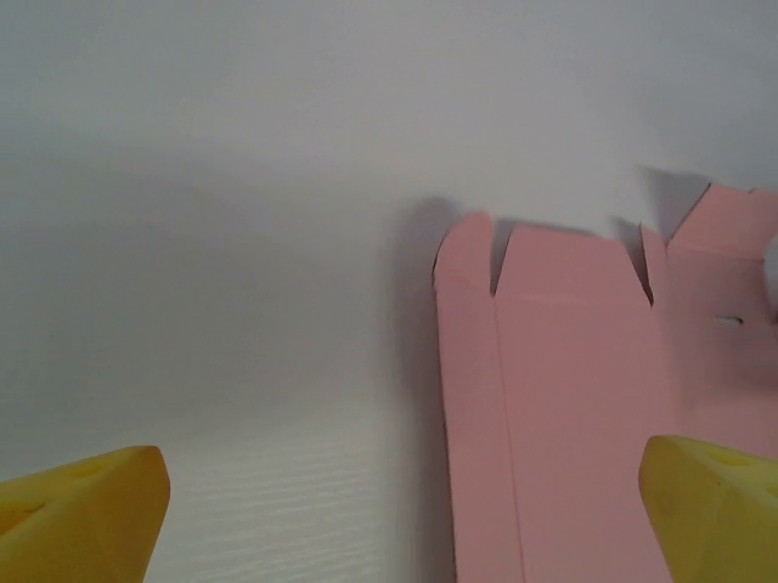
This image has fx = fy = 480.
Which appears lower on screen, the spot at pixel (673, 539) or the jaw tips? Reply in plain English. The spot at pixel (673, 539) is lower in the picture.
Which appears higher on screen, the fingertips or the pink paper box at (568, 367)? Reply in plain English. In the picture, the pink paper box at (568, 367) appears higher than the fingertips.
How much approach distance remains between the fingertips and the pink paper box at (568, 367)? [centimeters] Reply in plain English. Depth-wise, along the approach, the pink paper box at (568, 367) lies in front of the fingers by 12.3 cm.
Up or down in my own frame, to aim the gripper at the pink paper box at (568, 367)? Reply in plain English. In the gripper's own frame, the vertical direction toward the pink paper box at (568, 367) is down.
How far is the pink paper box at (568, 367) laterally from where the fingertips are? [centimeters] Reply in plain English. Measured left/right from the fingertips, the pink paper box at (568, 367) sits 8.5 cm right.
